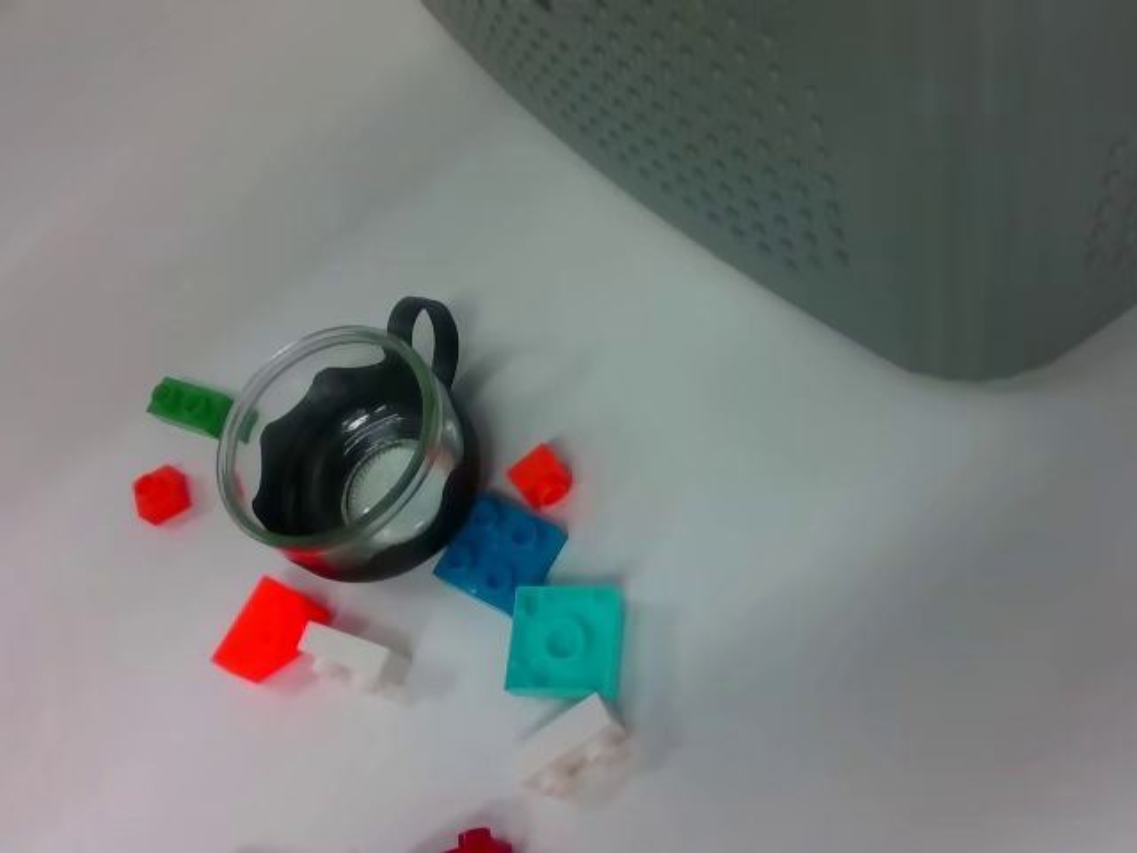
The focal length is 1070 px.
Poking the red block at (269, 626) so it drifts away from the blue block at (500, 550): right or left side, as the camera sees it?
Right
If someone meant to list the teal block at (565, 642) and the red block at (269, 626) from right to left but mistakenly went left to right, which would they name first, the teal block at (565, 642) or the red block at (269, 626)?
The red block
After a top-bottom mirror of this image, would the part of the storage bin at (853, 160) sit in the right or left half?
Right
